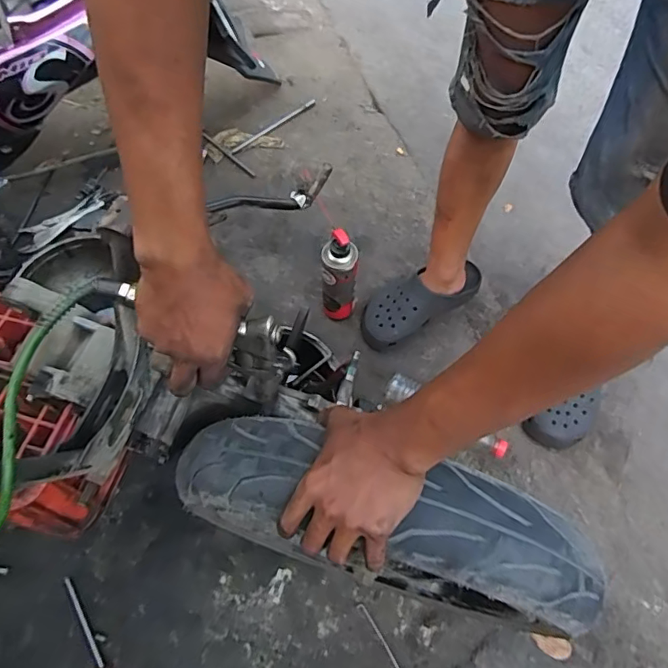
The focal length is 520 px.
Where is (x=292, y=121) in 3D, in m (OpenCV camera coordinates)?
(-0.112, -0.570, 1.336)

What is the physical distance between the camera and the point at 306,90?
1380mm

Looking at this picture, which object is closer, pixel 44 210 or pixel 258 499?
pixel 258 499

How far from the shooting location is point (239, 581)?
34.05 inches

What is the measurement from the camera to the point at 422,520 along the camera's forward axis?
1.455 ft

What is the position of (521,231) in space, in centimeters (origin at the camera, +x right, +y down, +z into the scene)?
(43.4, -24.0, 118.2)

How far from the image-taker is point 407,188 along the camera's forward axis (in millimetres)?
1235

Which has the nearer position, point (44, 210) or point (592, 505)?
point (592, 505)

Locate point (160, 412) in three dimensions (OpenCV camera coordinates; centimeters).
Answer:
(-19.2, 8.4, 59.4)

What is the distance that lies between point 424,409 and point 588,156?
434 millimetres

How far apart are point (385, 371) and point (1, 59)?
0.857 m

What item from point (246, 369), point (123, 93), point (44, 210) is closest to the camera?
point (123, 93)

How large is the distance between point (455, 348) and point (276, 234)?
0.463 metres

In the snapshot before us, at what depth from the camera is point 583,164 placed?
0.625 metres

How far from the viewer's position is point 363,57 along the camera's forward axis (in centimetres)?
145.2

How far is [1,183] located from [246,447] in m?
0.860

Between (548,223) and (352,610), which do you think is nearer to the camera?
(352,610)

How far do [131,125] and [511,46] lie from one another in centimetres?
48.2

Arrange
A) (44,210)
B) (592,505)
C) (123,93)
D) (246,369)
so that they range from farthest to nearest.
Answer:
(44,210) > (592,505) > (246,369) > (123,93)

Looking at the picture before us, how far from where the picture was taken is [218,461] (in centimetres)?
52.8

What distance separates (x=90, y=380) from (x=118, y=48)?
1.215ft

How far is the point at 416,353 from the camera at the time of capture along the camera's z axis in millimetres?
1038

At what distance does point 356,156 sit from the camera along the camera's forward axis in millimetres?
1280
